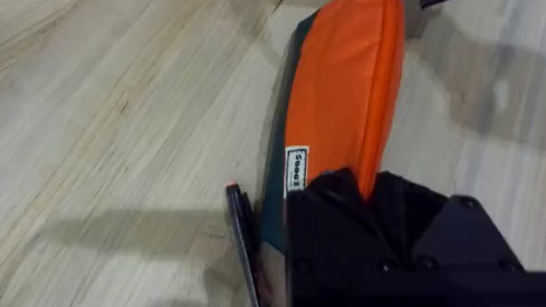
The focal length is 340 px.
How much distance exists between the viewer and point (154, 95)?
0.275 m

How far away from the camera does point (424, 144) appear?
323mm

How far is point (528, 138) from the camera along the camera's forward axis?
0.355m

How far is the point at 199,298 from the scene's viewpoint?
0.243m

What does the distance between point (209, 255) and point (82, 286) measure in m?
0.085

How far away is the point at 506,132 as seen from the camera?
0.350 m

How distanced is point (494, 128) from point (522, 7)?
0.589 feet

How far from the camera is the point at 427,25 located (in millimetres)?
364

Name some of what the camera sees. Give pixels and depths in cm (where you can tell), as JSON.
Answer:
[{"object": "dark pen", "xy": [242, 237], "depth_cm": 25.0}, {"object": "pouch", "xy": [341, 112]}]

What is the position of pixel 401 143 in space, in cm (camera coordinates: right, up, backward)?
(12.1, 0.9, -31.6)

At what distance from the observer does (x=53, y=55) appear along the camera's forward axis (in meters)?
0.265

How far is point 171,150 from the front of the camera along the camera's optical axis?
266 millimetres

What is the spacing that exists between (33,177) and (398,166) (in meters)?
0.292

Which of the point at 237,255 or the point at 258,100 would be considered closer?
the point at 237,255

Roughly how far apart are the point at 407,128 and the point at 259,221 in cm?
16.9

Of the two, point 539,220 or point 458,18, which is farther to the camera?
point 458,18

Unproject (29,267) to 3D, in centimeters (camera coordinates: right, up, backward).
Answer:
(-16.0, -7.5, -22.5)

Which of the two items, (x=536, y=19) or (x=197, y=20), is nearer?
(x=197, y=20)
